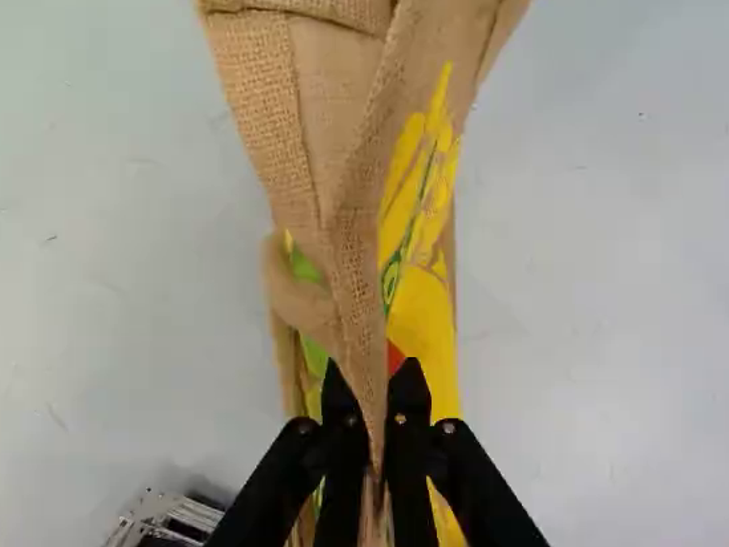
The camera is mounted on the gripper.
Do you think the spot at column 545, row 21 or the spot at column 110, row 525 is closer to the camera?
The spot at column 545, row 21
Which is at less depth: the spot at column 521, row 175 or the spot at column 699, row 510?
The spot at column 521, row 175
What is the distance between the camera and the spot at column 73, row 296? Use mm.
Around 471 mm
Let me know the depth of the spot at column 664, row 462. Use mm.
Around 518 mm
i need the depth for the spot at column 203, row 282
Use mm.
Around 464 mm
